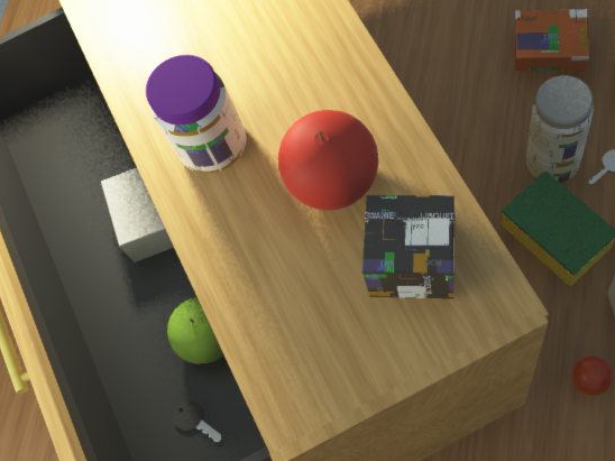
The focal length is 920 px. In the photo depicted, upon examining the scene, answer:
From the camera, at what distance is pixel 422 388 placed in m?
0.67

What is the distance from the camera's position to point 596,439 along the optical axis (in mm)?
917

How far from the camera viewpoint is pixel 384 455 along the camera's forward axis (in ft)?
2.70

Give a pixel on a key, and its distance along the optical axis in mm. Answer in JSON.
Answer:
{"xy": [193, 420], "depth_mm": 828}

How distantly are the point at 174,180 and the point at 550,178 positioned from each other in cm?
43.4

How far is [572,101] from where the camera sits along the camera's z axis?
2.980ft

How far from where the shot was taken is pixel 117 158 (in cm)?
95.0

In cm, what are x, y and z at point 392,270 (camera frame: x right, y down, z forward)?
(6.0, 2.9, 64.5)

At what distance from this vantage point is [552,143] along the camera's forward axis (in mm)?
939

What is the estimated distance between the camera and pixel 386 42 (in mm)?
1136

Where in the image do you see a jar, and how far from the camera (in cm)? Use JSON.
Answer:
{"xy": [559, 127], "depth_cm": 91.0}

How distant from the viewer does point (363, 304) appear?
2.300 feet

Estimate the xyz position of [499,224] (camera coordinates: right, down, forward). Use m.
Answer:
(0.216, -0.006, 1.021)

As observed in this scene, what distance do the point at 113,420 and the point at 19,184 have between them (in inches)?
10.65
